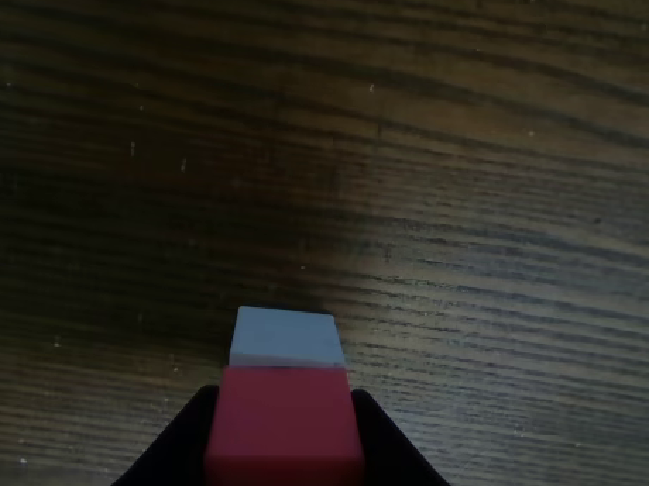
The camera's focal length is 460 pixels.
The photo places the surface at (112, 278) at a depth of 116 millimetres.
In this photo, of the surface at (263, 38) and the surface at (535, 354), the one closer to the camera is the surface at (263, 38).
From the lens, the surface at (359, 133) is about 114 millimetres away.
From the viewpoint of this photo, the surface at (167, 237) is 115 millimetres away.
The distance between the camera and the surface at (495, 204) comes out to 123 millimetres.
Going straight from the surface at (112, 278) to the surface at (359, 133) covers 74 millimetres.
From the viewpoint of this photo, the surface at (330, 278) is 123 millimetres away.
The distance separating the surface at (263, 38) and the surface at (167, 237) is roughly 54 millimetres.
